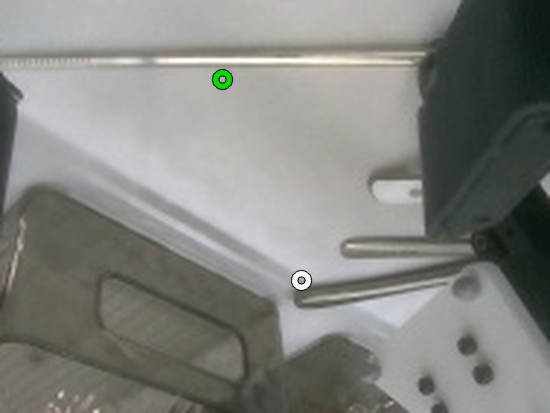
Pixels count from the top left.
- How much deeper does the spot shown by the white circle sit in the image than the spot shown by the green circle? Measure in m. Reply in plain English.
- It's 0.097 meters deeper.
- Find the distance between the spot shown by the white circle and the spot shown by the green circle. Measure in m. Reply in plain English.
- It's about 0.134 meters.
